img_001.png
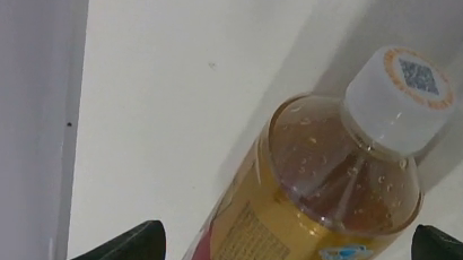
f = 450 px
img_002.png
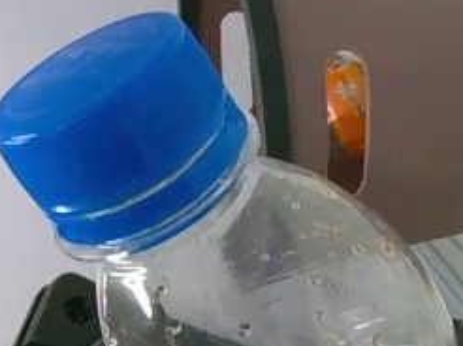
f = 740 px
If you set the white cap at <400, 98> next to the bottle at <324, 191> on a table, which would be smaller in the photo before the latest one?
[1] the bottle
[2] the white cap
[2]
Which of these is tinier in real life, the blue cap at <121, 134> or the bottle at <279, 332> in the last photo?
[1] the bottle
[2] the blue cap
[2]
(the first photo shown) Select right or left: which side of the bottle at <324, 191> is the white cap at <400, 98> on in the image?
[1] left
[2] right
[2]
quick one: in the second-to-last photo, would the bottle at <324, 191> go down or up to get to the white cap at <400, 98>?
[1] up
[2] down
[1]
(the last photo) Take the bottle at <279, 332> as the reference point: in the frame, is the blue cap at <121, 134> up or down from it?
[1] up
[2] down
[1]
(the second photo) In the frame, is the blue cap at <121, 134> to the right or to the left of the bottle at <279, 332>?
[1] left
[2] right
[1]
